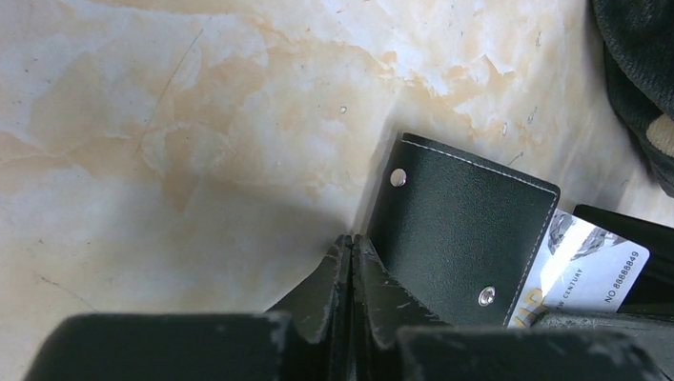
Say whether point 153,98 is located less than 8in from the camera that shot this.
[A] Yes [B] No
A
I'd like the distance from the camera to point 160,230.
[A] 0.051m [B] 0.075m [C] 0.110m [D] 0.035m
C
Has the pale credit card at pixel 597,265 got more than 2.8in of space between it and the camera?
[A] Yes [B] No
A
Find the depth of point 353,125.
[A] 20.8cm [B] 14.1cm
B
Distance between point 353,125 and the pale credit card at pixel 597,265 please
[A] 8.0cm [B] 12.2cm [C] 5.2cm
B
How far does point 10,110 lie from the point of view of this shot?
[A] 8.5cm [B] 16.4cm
A
